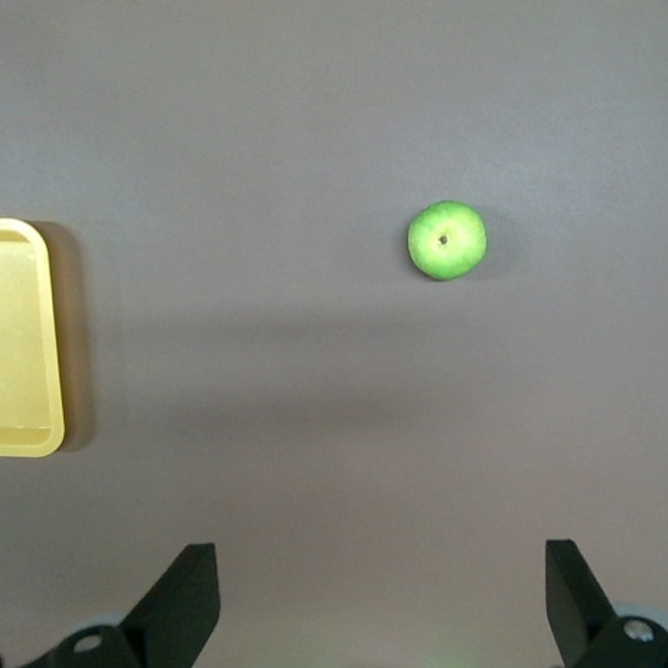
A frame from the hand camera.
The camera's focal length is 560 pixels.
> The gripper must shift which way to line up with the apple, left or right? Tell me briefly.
The apple? right.
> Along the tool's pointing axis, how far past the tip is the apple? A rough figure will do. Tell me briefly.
Approx. 39 centimeters.
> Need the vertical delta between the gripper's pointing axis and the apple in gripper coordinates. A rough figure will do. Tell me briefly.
12 centimeters up in the tool frame.
